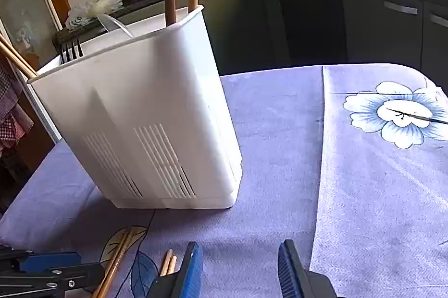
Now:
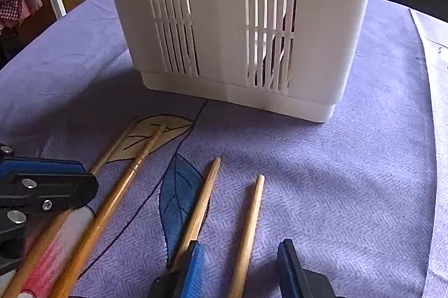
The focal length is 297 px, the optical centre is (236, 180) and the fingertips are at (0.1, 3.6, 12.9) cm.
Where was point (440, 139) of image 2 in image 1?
[326, 190]
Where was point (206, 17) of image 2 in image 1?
[130, 164]
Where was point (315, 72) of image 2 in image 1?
[205, 181]
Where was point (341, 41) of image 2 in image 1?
[209, 159]
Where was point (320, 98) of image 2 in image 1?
[217, 194]
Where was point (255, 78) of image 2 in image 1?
[174, 192]
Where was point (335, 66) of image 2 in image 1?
[215, 174]
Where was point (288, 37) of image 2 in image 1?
[179, 166]
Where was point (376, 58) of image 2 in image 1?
[280, 135]
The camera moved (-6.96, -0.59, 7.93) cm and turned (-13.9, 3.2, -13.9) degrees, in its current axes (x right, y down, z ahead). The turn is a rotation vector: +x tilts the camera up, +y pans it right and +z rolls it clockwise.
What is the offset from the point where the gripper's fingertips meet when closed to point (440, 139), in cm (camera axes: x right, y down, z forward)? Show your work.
In image 1: (326, 190)
Lens distortion: too large to triangulate
Depth: about 16.4 cm
Right of the camera: about 13.7 cm
Down from the camera: about -2.8 cm
Offset = (right, down, depth) - fingertips = (13.7, -2.8, 16.4) - (0.1, 3.6, 12.9) = (13.6, -6.4, 3.5) cm
Would the fingertips close on that exact spot? no
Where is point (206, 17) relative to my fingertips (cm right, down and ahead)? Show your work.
In image 1: (130, 164)
Lens distortion: large, but it has little effect on this depth
Without the rotation = (130, 164) rotated by (13.9, -3.2, 13.9) degrees = (121, 59)
Shift in x = 121 - 206 = -85 px
Pixels from centre = 121 - 236 = -115 px
Depth = (focal length * move right - pixels from centre * move ahead) / shift = (297 * (-6.96) - (-115) * 7.93) / (-85) = (-2067.12 - (-911.95)) / (-85) = -1155.17 / (-85) = 13.6 cm
Right of the camera: about -1.5 cm
Down from the camera: about -8.4 cm
Offset = (right, down, depth) - fingertips = (-1.5, -8.4, 13.6) - (0.1, 3.6, 12.9) = (-1.6, -12.0, 0.7) cm
Would the fingertips close on that exact spot? no
